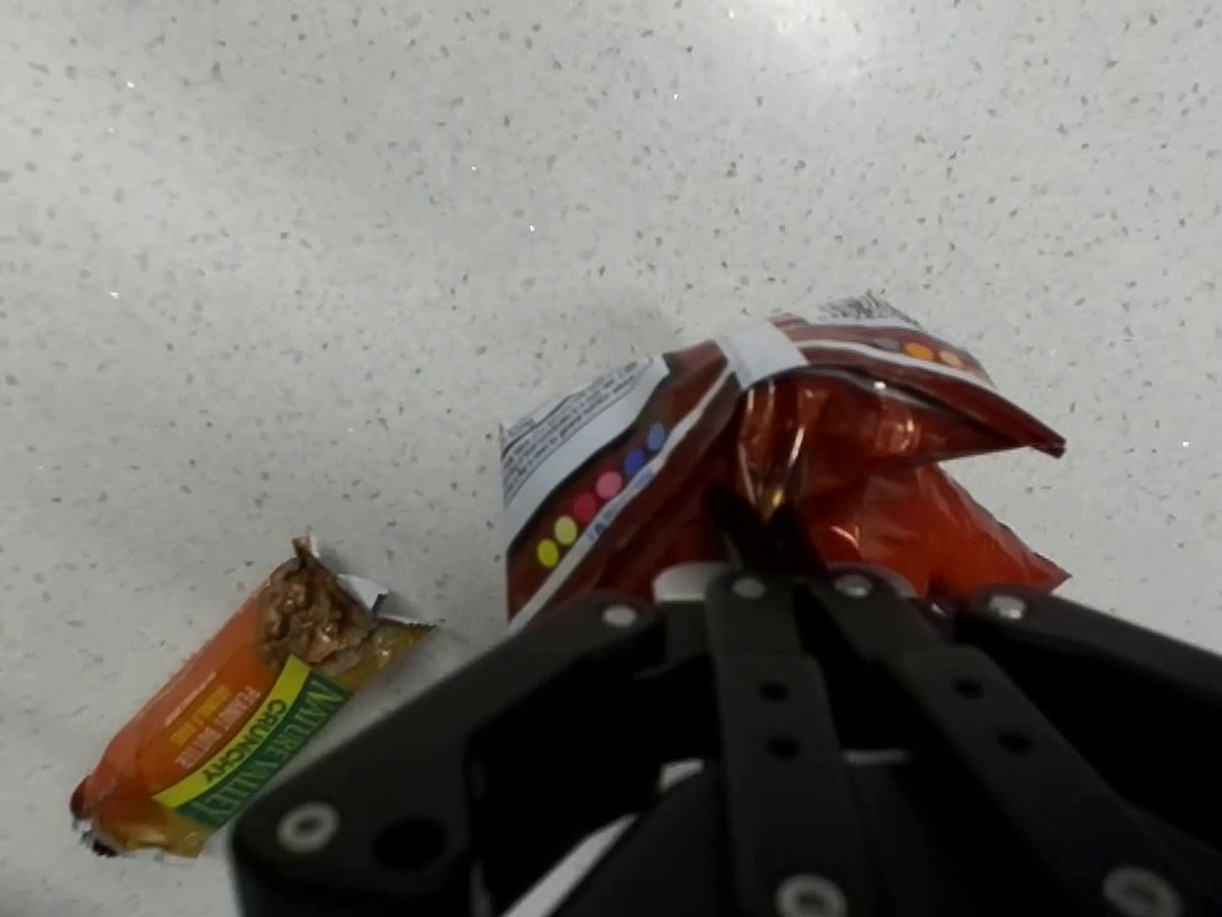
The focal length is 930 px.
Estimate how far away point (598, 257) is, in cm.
27.2
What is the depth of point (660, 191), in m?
0.268
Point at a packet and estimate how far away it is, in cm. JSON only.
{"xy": [234, 715], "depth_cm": 27.4}
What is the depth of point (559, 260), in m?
0.271
